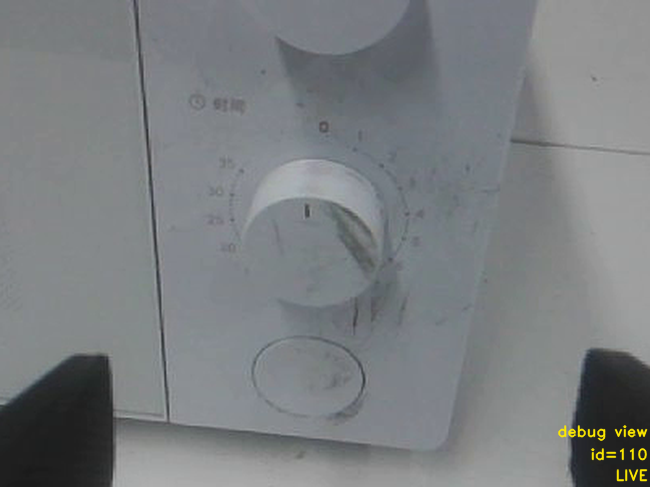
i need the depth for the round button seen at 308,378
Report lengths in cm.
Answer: About 25.9cm
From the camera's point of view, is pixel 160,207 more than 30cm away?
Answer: Nope
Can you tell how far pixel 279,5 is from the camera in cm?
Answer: About 17.1cm
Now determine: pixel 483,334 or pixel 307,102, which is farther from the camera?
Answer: Pixel 483,334
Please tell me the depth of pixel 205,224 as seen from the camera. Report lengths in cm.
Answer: About 22.8cm
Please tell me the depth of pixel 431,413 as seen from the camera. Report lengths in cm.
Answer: About 26.5cm
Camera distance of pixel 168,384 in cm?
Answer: About 26.9cm
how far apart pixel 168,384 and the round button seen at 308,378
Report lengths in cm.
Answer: About 4.7cm
